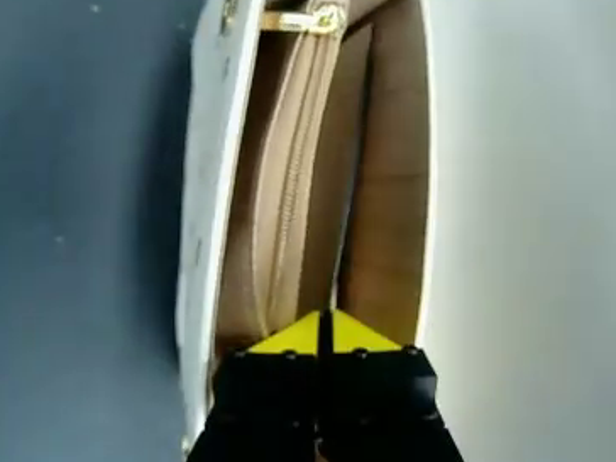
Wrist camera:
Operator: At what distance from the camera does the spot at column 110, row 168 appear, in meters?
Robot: ~0.157 meters
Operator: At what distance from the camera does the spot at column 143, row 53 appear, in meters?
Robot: ~0.155 meters
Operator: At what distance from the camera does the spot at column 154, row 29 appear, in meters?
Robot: ~0.155 meters
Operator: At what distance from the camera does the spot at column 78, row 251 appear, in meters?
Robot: ~0.152 meters
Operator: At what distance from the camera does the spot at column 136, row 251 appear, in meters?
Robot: ~0.173 meters
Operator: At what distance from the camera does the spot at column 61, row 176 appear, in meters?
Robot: ~0.141 meters
